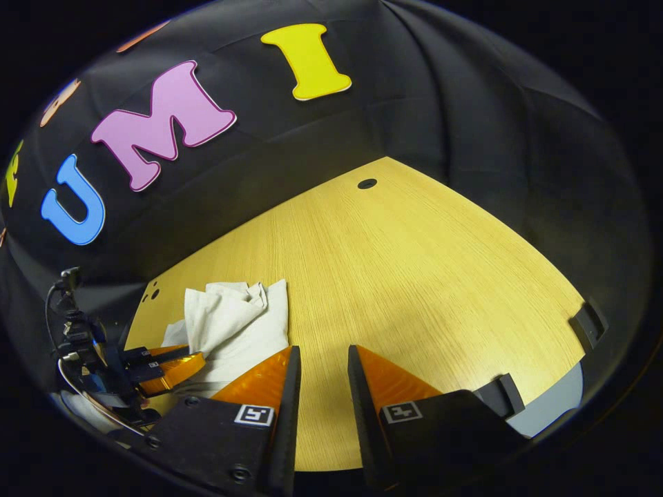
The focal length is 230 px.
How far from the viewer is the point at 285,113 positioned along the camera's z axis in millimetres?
445

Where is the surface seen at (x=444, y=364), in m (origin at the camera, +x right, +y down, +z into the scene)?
(0.130, 0.146, 0.194)

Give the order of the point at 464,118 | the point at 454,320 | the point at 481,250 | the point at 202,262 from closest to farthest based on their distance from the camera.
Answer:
the point at 454,320
the point at 481,250
the point at 464,118
the point at 202,262

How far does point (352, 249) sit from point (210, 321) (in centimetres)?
28.3

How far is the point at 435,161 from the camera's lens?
612 mm

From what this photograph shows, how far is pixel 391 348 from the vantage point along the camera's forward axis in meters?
0.237

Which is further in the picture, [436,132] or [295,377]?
[436,132]

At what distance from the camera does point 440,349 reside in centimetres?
21.0

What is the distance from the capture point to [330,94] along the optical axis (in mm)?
434

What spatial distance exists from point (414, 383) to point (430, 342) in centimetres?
15.7

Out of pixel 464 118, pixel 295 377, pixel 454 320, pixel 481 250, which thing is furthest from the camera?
pixel 464 118

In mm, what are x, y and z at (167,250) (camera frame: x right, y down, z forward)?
(-575, 5, 623)

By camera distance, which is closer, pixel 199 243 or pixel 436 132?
pixel 436 132

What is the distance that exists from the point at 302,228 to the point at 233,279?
0.706ft

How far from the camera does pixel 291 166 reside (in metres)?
0.579

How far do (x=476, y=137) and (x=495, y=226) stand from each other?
39.5cm

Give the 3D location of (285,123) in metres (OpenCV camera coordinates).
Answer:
(-0.110, -0.359, 0.468)

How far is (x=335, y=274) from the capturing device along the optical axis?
36.8cm

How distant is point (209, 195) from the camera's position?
0.545 meters

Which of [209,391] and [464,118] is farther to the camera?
[464,118]

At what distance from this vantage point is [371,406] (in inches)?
2.90

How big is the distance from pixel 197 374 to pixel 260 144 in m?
0.594

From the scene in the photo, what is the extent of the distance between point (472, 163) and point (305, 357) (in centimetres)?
70.8
